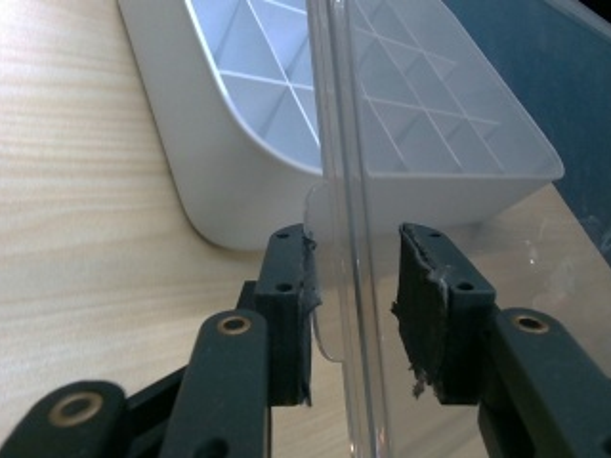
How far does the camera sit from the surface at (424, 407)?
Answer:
104 mm
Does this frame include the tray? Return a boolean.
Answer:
true
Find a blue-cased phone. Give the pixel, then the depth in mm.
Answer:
no blue-cased phone in this image
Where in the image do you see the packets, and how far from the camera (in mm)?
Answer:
no packets in view
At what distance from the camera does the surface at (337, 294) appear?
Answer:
97 mm
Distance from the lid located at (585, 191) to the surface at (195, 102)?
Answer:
209 mm
